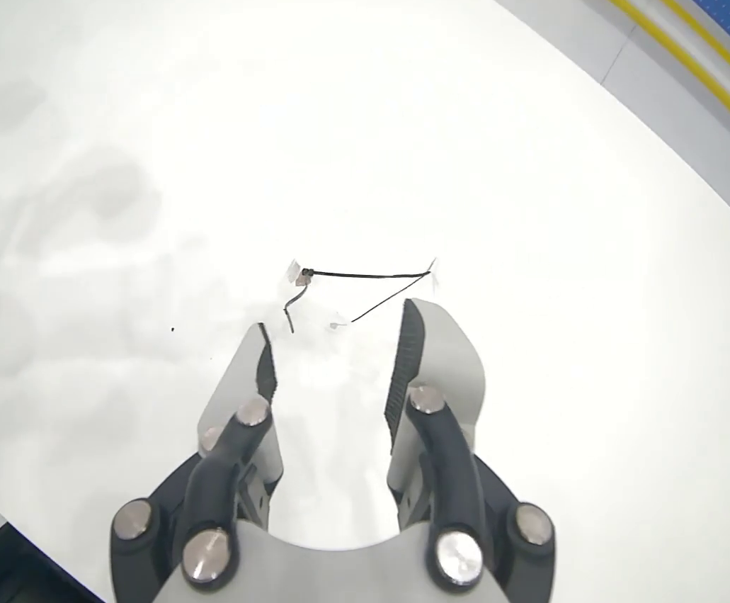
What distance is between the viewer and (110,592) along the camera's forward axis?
0.18 m

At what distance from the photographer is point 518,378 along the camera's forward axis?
271 millimetres

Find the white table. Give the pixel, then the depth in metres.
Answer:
(541, 183), 0.316 metres

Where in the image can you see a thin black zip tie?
(361, 277)

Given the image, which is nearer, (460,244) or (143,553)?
(143,553)

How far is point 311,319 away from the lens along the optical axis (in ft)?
0.81

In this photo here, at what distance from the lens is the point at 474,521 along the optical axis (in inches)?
2.52

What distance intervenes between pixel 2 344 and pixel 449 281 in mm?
314

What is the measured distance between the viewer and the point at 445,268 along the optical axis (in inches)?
10.91

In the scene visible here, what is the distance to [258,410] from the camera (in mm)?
93

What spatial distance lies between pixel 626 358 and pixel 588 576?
17.3 cm

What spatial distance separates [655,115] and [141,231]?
175.0 cm

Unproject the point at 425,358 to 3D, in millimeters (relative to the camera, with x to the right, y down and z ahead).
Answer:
(15, 17, 91)

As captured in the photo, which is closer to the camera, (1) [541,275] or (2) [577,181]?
(1) [541,275]

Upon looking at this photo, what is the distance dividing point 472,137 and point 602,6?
5.722ft

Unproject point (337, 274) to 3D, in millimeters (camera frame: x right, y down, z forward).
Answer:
(-23, -16, 256)

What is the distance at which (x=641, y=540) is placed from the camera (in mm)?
262

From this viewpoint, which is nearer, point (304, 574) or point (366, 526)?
point (304, 574)

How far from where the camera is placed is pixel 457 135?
0.31 metres
